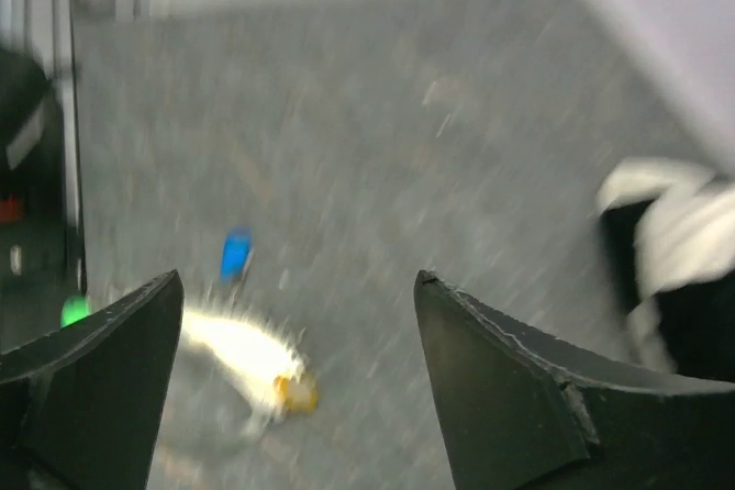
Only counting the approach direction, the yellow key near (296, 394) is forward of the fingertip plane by 0.050 metres.
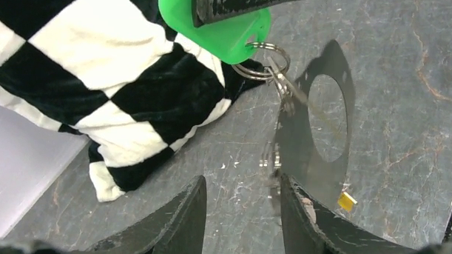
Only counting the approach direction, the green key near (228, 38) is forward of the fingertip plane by 0.006 metres.
